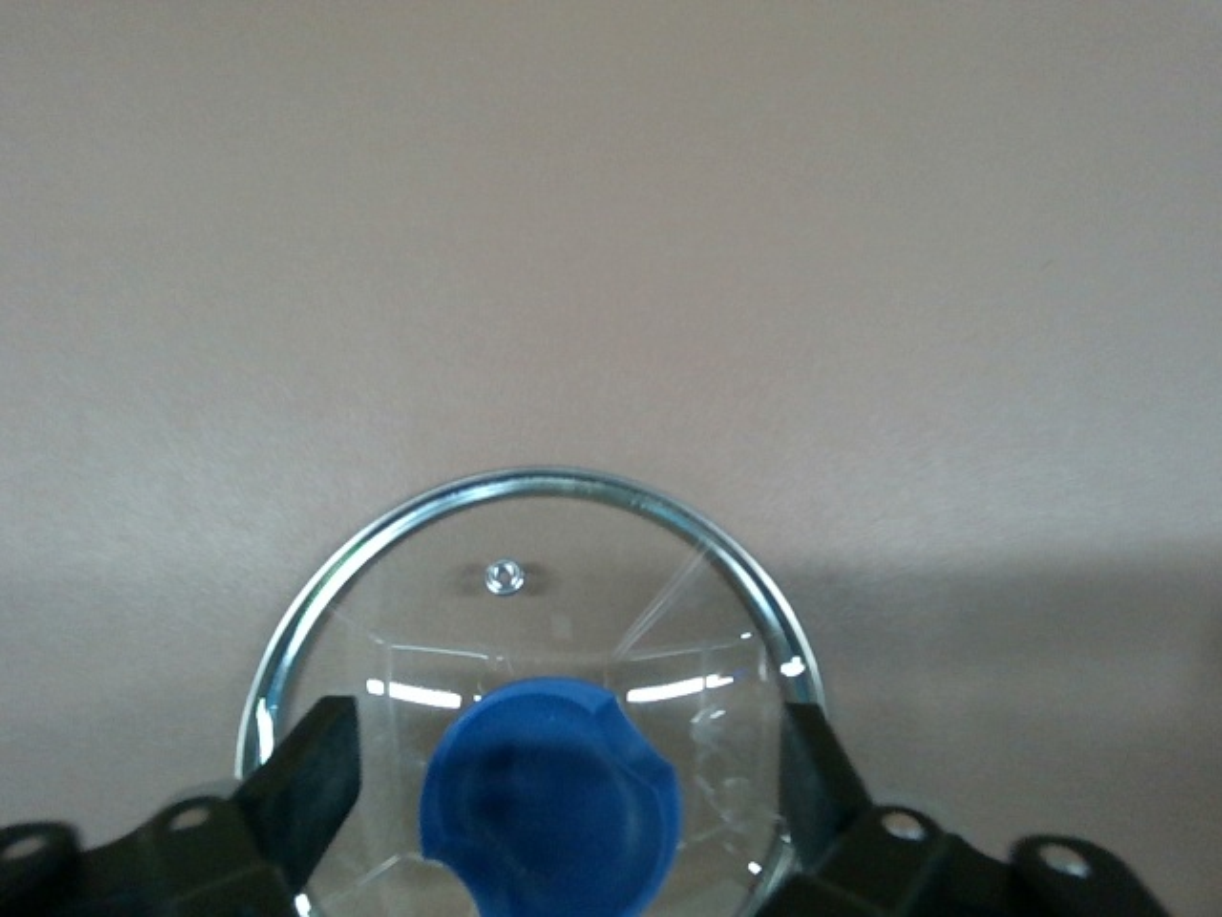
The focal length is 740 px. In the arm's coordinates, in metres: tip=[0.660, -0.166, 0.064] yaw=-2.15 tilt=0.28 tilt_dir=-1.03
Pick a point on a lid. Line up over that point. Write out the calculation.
Lid: at (573, 554)
Where the gripper would land: (568, 738)
Gap right in the picture ≈ 0.006 m
Gap up in the picture ≈ 0.046 m
Picture right, in the arm's axes = (cos(yaw), sin(yaw)) = (cos(-2.15), sin(-2.15)) = (-0.547, -0.837)
Picture up, in the arm's axes = (-sin(yaw), cos(yaw)) = (0.837, -0.547)
Move = gap right × picture right + gap up × picture up = 0.006 × (-0.547, -0.837) + 0.046 × (0.837, -0.547) = (0.035, -0.030) m
Target = tip + move = (0.660, -0.166) + (0.035, -0.030) = (0.695, -0.196) m
Distance to move = √(0.035² + (-0.030)²) = 0.046 m
Lined up before moving (within 0.02 m)? 0.046 ≥ 0.02, so no
